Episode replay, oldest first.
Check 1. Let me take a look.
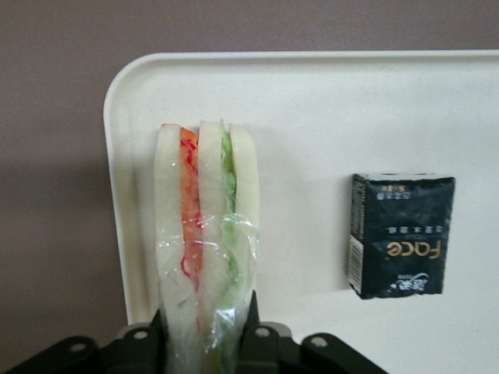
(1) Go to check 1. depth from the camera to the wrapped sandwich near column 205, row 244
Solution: about 138 millimetres
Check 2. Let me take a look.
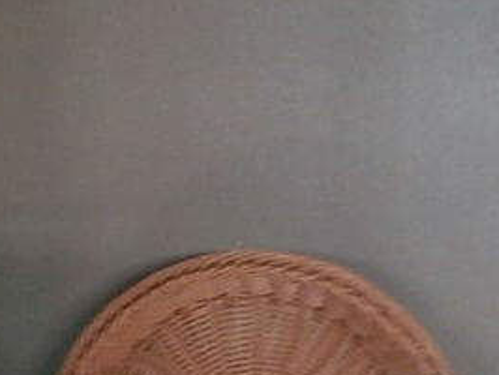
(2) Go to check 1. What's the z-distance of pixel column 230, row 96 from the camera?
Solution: about 203 millimetres
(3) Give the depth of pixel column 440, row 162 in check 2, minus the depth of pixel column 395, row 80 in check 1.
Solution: 328 millimetres
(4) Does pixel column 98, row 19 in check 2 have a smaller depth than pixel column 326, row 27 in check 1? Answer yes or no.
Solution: no
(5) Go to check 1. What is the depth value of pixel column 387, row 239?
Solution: about 191 millimetres
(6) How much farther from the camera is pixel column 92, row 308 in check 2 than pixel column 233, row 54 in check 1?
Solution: 345 millimetres
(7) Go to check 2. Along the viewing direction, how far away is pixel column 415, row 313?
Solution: about 543 millimetres
